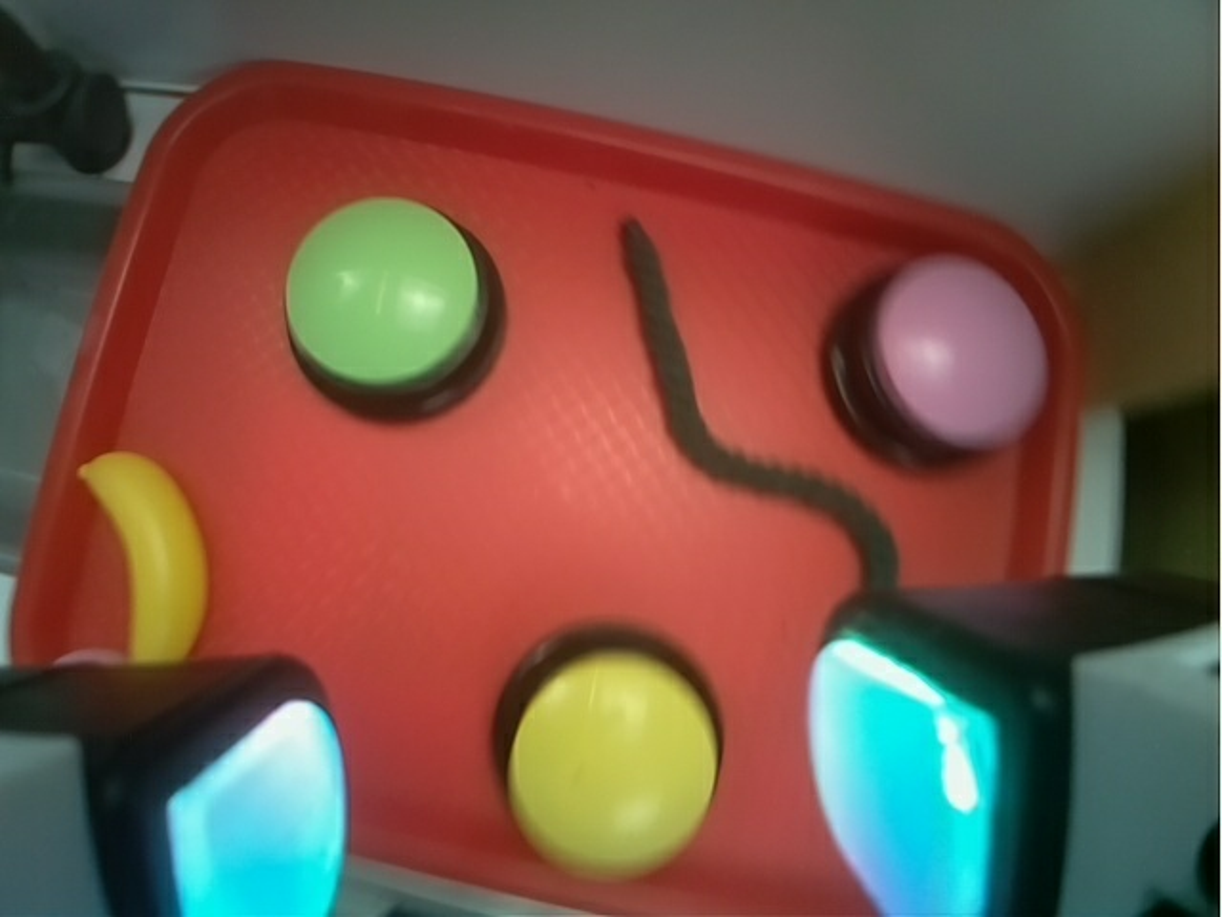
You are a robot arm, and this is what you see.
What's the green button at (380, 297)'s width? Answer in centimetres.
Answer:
7.1 centimeters.
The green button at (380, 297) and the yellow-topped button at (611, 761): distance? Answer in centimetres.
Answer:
18.2 centimeters.
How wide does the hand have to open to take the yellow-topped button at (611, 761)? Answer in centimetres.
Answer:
7.7 centimeters.
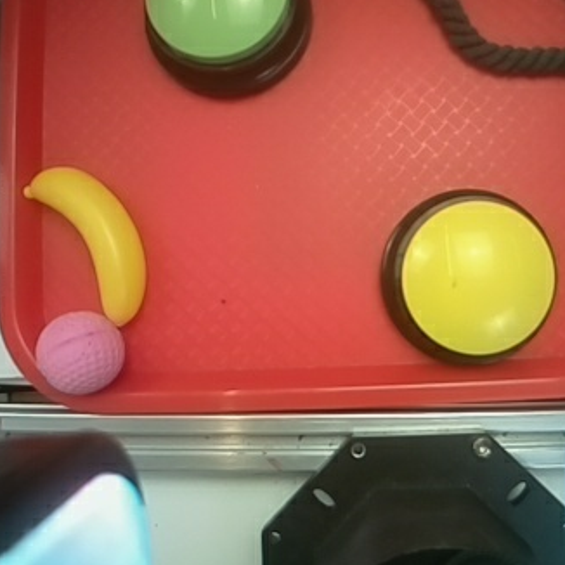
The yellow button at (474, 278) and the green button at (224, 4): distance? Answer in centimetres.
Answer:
17.8 centimeters.
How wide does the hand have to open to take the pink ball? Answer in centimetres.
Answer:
4.2 centimeters.
